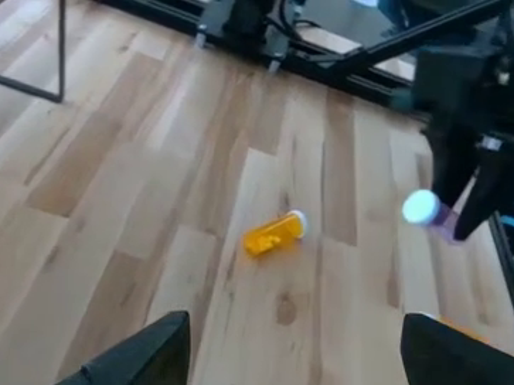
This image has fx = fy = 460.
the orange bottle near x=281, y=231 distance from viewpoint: 43 centimeters.
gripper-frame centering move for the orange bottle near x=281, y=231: 1 centimeter right, then 7 centimeters down.
